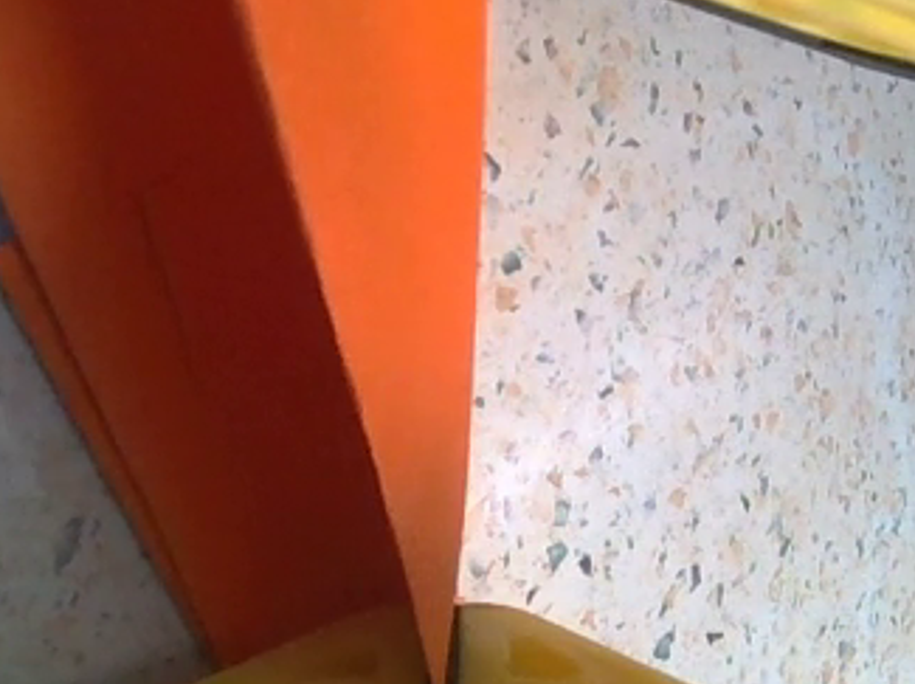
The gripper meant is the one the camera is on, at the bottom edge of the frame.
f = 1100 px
<question>How far is it, along the gripper's heading, from the fingertips to the orange sheet at [201, 18] in millimeters?</question>
<answer>7 millimetres.</answer>
<question>How big is the sideways gap from the hand to the orange sheet at [201, 18], and which way in millimeters?</question>
<answer>Left by 17 millimetres.</answer>
<question>Tell me whether the hand should shift up or down, as the wrist camera sees it, to point at the orange sheet at [201, 18].</question>
<answer>Up.</answer>
